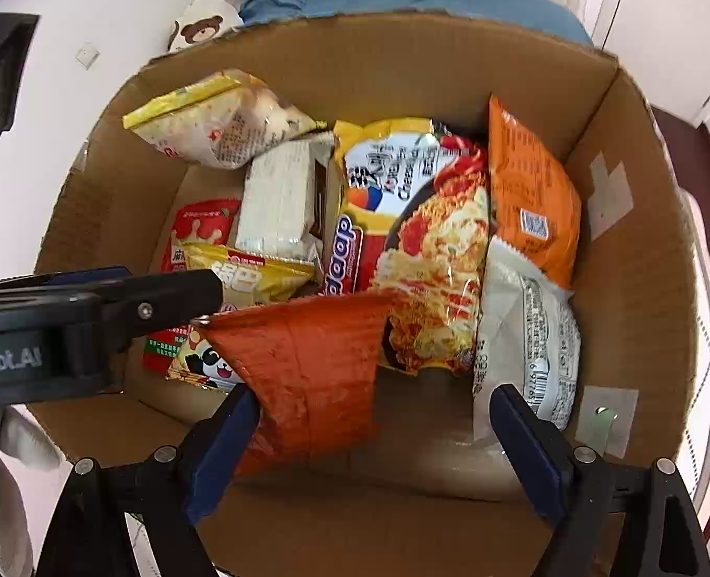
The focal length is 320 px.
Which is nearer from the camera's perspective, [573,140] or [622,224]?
[622,224]

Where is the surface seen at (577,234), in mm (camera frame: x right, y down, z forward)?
(125, -32, 149)

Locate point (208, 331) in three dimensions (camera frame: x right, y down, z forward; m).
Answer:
(-0.049, 0.014, 0.100)

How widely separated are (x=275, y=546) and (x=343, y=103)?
9.75 inches

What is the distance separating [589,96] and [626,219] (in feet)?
0.267

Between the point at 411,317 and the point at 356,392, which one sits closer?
the point at 356,392

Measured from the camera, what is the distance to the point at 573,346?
0.133m

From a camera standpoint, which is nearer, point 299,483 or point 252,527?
point 252,527

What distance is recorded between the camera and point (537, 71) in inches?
5.02

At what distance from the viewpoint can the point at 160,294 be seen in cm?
8.7

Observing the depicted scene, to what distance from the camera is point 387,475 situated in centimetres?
16.2

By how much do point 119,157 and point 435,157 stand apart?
23.2 centimetres

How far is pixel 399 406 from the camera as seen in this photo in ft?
0.564

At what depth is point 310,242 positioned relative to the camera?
19.2cm

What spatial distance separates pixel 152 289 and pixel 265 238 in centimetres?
10.6

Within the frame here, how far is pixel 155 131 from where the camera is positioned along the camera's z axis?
0.151 meters

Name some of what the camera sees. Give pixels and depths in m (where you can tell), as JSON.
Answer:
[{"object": "white packet", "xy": [532, 341], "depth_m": 0.119}, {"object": "orange-red bag", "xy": [313, 372]}, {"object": "orange packet", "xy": [532, 201], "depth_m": 0.147}]

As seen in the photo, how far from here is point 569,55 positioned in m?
0.108
